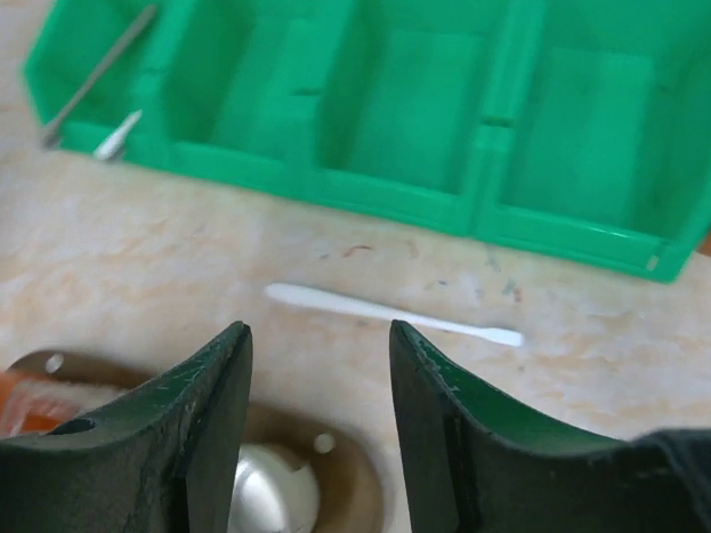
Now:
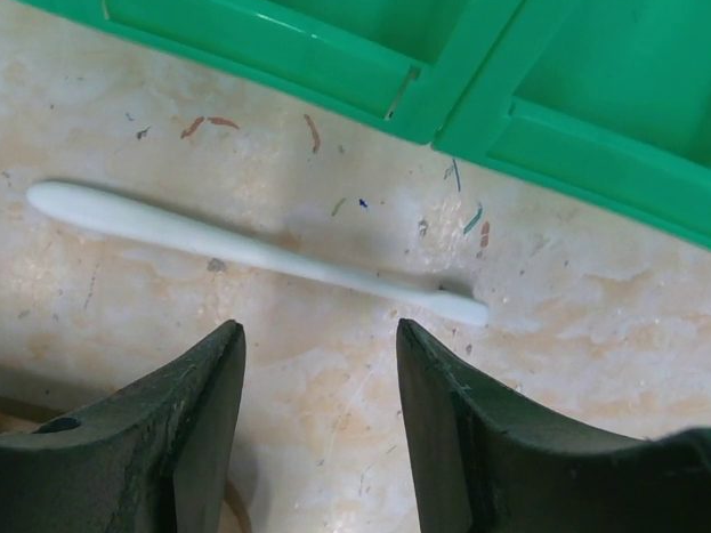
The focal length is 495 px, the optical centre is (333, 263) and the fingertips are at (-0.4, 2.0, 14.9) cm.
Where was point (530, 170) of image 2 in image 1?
[525, 241]
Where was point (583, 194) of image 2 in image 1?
[566, 254]
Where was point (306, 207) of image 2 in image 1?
[411, 287]
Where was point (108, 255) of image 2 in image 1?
[301, 321]
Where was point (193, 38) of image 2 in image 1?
[356, 200]
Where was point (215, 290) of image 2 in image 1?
[359, 339]
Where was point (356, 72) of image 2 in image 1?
[430, 204]
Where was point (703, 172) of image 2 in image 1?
[623, 231]
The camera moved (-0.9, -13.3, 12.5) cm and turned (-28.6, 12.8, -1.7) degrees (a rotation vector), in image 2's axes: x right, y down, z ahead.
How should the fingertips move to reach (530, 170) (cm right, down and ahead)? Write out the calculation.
Same point in image 1: (525, 241)
Lens distortion: small
Corrected for the turn = (525, 241) rotated by (28.6, -12.8, 1.7) degrees = (428, -21)
Disparity in y = -21 - 170 = -191 px
Pixels from centre = -21 - 263 = -284 px
Depth = (focal length × move down - pixels from centre × move ahead) / disparity = (495 × (-13.3) - (-284) × 12.5) / (-191) = (-6583.5 - (-3550)) / (-191) = -3033.5 / (-191) = 15.9 cm
Right of the camera = (x - centre x) × depth / focal length = (530 - 333) × 15.9 / 495 = 6.3 cm
Down from the camera = (y - centre y) × depth / focal length = (170 - 263) × 15.9 / 495 = -3.0 cm
From the fingertips = (right, down, depth) - fingertips = (6.3, -3.0, 15.9) - (-0.4, 2.0, 14.9) = (6.7, -5.0, 1.0) cm
Would closing now pinch that exact spot? no
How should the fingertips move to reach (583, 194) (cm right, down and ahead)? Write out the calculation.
Same point in image 1: (566, 254)
Lens distortion: small
Corrected for the turn = (566, 254) rotated by (28.6, -12.8, 1.7) degrees = (466, -1)
Disparity in y = -1 - 194 = -195 px
Pixels from centre = -1 - 263 = -264 px
Depth = (focal length × move down - pixels from centre × move ahead) / disparity = (495 × (-13.3) - (-264) × 12.5) / (-195) = (-6583.5 - (-3300)) / (-195) = -3283.5 / (-195) = 16.8 cm
Right of the camera = (x - centre x) × depth / focal length = (583 - 333) × 16.8 / 495 = 8.5 cm
Down from the camera = (y - centre y) × depth / focal length = (194 - 263) × 16.8 / 495 = -2.3 cm
From the fingertips = (right, down, depth) - fingertips = (8.5, -2.3, 16.8) - (-0.4, 2.0, 14.9) = (8.9, -4.3, 1.9) cm
Would closing now pinch that exact spot? no
